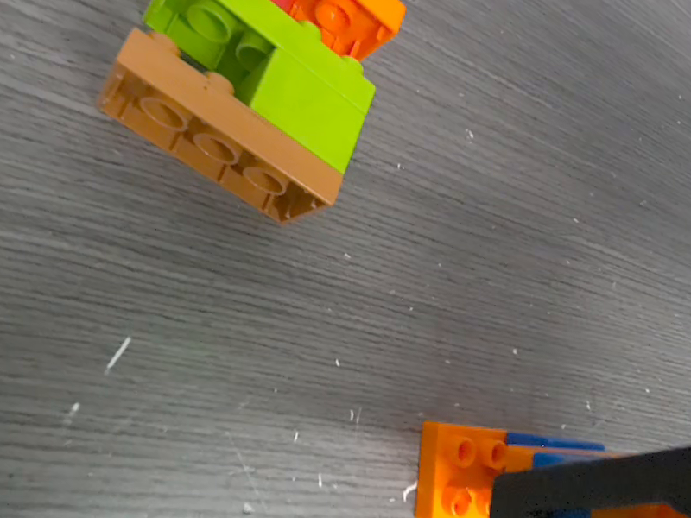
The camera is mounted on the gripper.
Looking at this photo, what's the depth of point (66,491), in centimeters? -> 14.2
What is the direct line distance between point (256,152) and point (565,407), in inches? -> 6.9
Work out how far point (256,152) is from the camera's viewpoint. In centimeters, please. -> 14.8
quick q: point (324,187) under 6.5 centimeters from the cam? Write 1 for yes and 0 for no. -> 0
